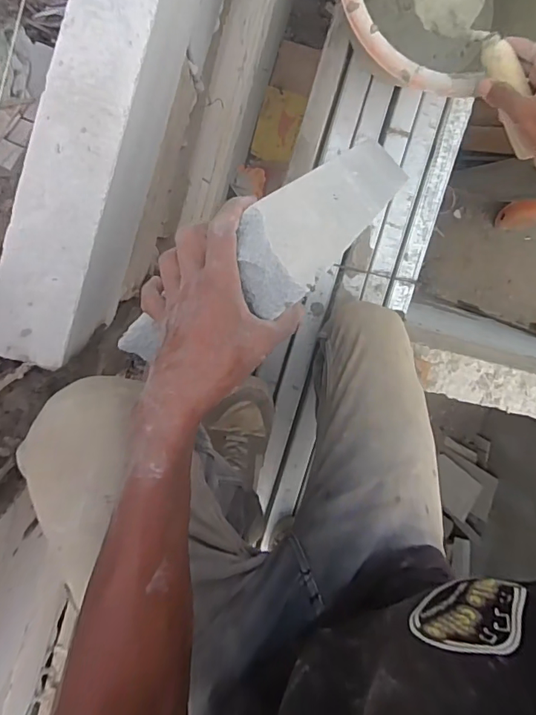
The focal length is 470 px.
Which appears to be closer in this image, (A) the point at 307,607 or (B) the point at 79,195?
(B) the point at 79,195

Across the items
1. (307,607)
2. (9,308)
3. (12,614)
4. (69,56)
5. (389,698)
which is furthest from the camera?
(12,614)

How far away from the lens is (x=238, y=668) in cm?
45.4

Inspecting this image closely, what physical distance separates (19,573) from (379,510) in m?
0.388

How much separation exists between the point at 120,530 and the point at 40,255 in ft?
0.780

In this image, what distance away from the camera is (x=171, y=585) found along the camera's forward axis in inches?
13.05

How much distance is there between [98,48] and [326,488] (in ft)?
1.609

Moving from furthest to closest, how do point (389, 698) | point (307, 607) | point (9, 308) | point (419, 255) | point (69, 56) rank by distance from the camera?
point (419, 255), point (307, 607), point (9, 308), point (69, 56), point (389, 698)

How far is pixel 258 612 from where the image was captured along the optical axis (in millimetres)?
481

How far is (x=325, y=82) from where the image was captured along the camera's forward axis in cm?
64.1

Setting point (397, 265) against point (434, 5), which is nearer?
point (434, 5)

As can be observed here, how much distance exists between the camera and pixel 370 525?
1.785 ft

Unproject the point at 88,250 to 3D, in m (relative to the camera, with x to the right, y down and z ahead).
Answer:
(-0.159, -0.098, 0.410)

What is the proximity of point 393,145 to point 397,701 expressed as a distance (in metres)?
0.649

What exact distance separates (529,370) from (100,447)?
0.878m

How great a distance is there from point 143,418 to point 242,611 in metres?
0.246

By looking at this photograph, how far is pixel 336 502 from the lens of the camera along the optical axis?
1.789ft

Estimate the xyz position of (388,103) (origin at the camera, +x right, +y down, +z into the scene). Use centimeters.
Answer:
(18.6, -39.2, 65.9)

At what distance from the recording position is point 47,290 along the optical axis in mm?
417

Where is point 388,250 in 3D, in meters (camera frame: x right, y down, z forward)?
(0.189, -0.174, 0.722)

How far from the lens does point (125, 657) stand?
1.036 ft

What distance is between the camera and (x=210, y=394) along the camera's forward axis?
12.48 inches

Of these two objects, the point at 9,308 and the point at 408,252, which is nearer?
the point at 9,308
